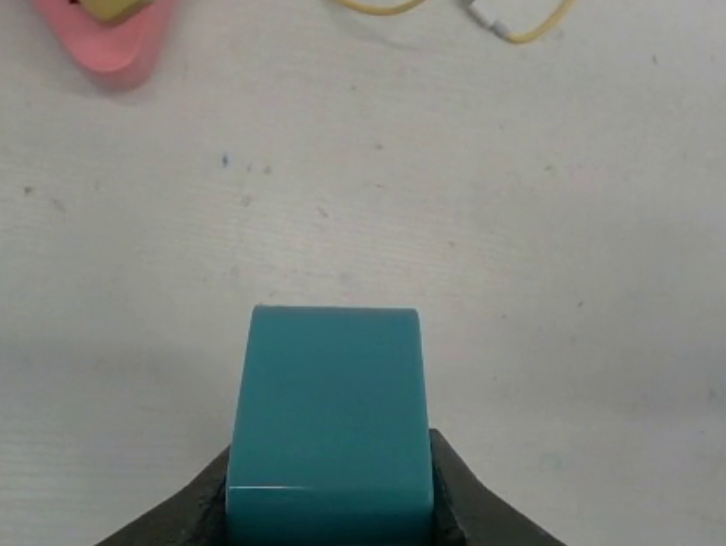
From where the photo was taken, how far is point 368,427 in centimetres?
10.5

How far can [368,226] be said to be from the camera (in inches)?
12.34

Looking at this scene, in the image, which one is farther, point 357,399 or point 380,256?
point 380,256

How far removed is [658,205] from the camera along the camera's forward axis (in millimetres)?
362

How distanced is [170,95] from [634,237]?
0.782ft

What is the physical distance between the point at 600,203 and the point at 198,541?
0.310 m

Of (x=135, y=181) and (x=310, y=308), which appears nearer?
(x=310, y=308)

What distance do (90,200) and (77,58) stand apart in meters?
0.055

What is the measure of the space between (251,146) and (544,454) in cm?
20.5

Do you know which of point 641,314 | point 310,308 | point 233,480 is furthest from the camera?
point 641,314

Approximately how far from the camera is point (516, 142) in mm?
338

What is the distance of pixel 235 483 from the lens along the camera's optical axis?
0.320 ft

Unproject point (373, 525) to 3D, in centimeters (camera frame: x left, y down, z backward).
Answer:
(-0.2, 3.7, -9.8)

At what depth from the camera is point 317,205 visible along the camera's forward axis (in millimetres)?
307

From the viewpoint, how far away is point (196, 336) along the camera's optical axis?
289 mm

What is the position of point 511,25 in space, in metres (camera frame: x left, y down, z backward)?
(-0.073, -0.120, -0.339)

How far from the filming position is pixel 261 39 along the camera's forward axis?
0.993ft

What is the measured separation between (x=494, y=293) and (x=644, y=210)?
0.326 feet

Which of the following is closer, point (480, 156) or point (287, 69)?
point (287, 69)

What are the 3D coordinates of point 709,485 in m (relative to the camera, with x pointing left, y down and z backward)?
(-0.194, 0.119, -0.367)

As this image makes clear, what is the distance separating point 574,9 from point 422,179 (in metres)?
0.122

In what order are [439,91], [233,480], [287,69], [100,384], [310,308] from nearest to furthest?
[233,480], [310,308], [100,384], [287,69], [439,91]

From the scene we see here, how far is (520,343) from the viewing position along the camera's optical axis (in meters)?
0.334
